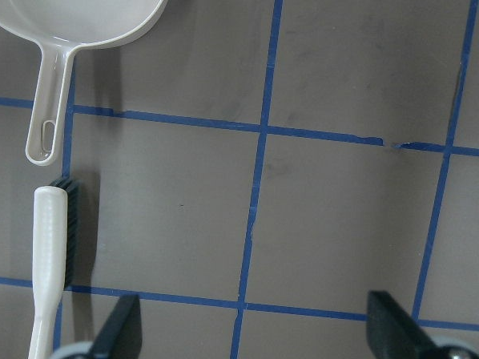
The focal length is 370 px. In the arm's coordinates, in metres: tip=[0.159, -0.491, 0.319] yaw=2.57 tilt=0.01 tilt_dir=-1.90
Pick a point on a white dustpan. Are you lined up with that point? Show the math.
White dustpan: pixel (70, 7)
Going straight down, the gripper lands at: (235, 192)
Offset right in the picture ≈ -0.198 m
Offset up in the picture ≈ 0.230 m
Picture right, in the arm's axes = (cos(yaw), sin(yaw)) = (cos(2.57), sin(2.57)) = (-0.841, 0.541)
Picture up, in the arm's axes = (-sin(yaw), cos(yaw)) = (-0.541, -0.841)
Move = offset right × picture right + offset up × picture up = -0.198 × (-0.841, 0.541) + 0.230 × (-0.541, -0.841) = (0.042, -0.301) m
Target = tip + move = (0.159, -0.491) + (0.042, -0.301) = (0.201, -0.792) m
Distance to move = √(0.042² + (-0.301)²) = 0.304 m
Lined up (within 0.02 m)? 0.304 ≥ 0.02, so no
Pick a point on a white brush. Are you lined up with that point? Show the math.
White brush: pixel (51, 255)
Going straight down, the gripper lands at: (235, 192)
Offset right in the picture ≈ -0.217 m
Offset up in the picture ≈ -0.064 m
Picture right, in the arm's axes = (cos(yaw), sin(yaw)) = (cos(2.57), sin(2.57)) = (-0.841, 0.541)
Picture up, in the arm's axes = (-sin(yaw), cos(yaw)) = (-0.541, -0.841)
Move = offset right × picture right + offset up × picture up = -0.217 × (-0.841, 0.541) + (-0.064) × (-0.541, -0.841) = (0.217, -0.064) m
Target = tip + move = (0.159, -0.491) + (0.217, -0.064) = (0.376, -0.555) m
Distance to move = √(0.217² + (-0.064)²) = 0.226 m
Lined up (within 0.02 m)? 0.226 ≥ 0.02, so no
